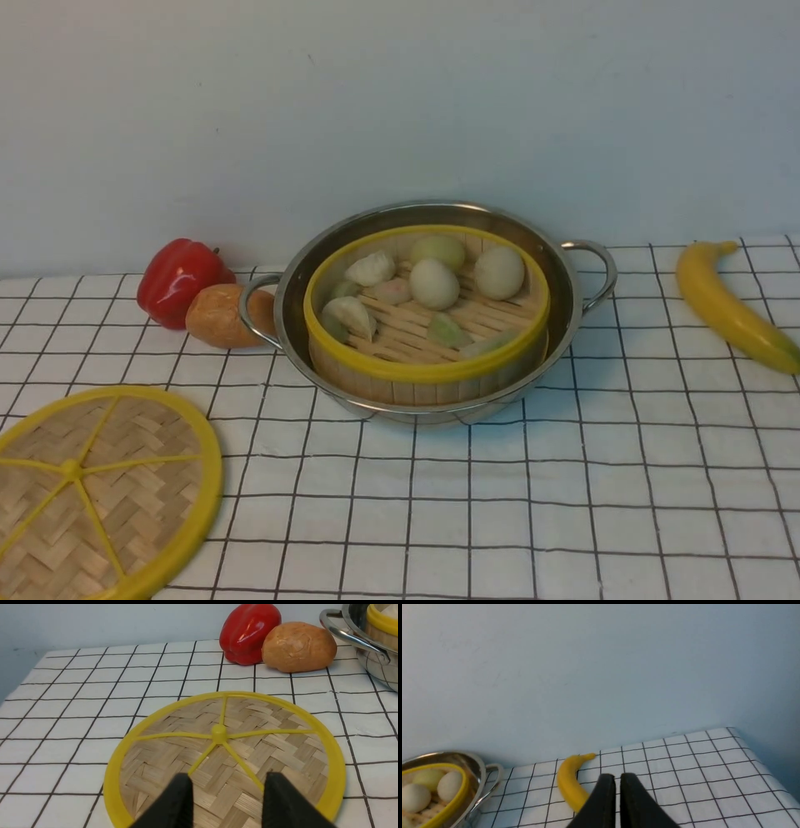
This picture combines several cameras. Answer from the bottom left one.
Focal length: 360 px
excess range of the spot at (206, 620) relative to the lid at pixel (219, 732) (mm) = 198
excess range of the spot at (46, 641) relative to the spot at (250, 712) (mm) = 203
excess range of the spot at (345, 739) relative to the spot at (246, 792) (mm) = 53
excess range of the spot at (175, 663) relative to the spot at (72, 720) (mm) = 92
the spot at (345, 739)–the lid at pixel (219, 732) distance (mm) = 126
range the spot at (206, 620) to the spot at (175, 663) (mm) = 85
